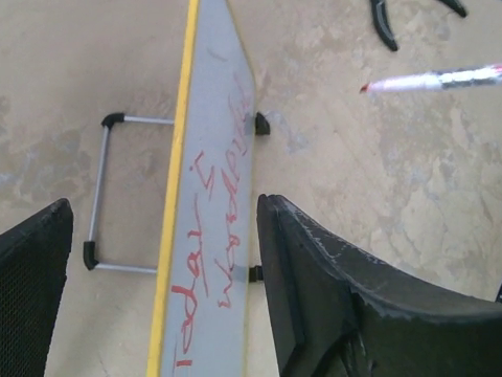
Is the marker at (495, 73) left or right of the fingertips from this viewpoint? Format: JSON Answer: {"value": "right"}
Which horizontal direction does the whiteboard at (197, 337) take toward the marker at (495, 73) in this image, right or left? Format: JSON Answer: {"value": "right"}
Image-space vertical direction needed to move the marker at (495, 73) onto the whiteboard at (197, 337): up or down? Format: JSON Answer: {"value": "down"}
